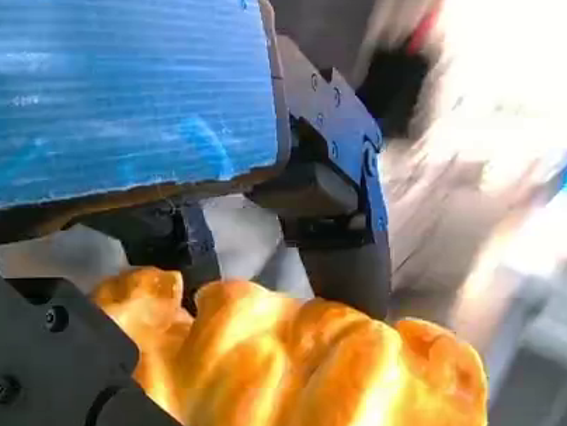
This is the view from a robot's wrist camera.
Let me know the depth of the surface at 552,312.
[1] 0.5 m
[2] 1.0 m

[2]

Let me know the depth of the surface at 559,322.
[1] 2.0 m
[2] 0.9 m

[2]

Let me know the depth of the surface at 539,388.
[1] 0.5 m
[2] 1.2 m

[2]

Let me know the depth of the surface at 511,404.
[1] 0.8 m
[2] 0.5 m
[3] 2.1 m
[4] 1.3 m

[4]

